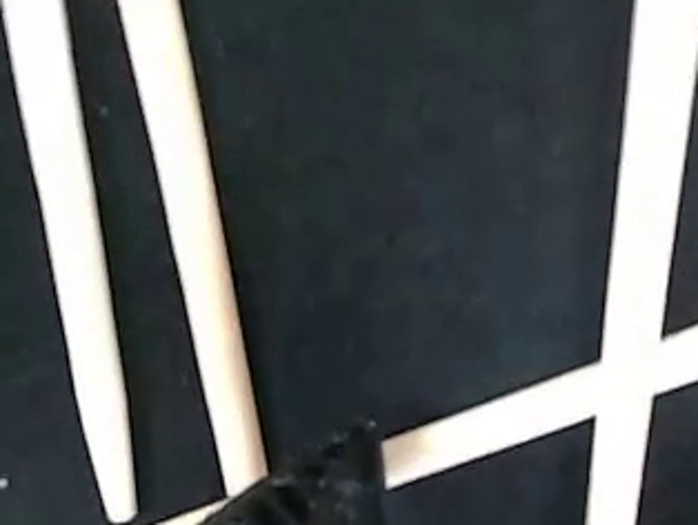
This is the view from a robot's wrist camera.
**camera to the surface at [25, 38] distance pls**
The depth is 109 mm.

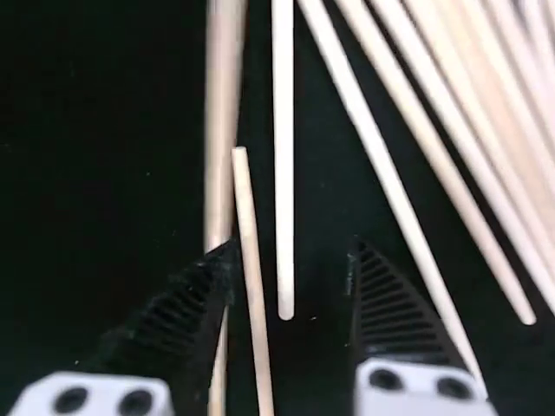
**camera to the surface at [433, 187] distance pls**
The depth is 130 mm.

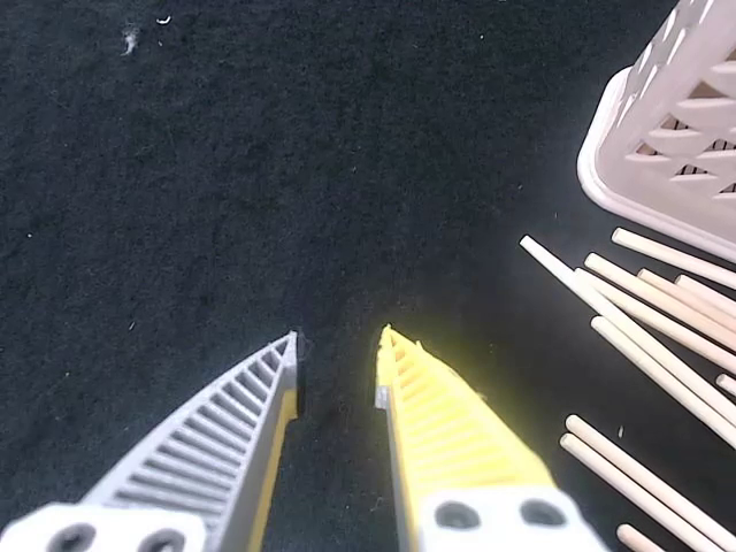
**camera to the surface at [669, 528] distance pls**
The depth is 171 mm.

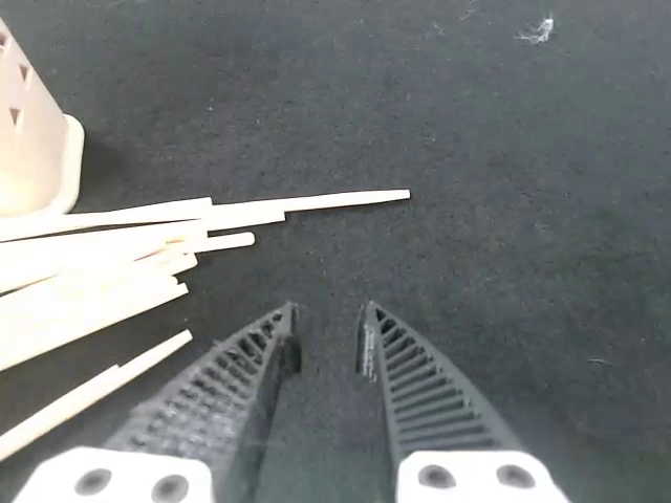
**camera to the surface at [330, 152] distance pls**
The depth is 225 mm.

